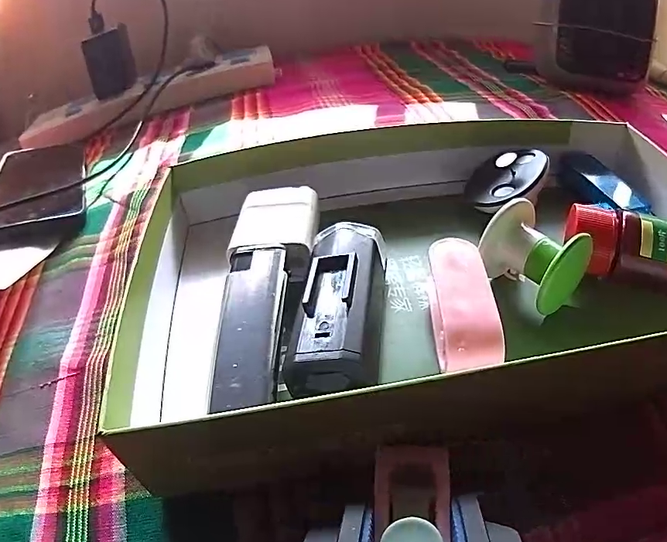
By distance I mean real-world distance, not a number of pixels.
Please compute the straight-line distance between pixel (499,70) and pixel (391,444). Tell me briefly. Somewhere around 41.6 cm.
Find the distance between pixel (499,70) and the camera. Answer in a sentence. Its depth is about 42.2 cm.
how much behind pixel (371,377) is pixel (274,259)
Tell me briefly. Looks like 3.2 cm.
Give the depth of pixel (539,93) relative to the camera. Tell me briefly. Looks like 36.8 cm.
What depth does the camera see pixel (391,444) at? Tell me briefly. 11.9 cm.
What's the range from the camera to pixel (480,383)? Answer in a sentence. I'd say 10.8 cm.
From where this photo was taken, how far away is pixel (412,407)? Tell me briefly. Roughly 11.0 cm from the viewpoint.
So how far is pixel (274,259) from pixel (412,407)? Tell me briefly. approx 7.8 cm
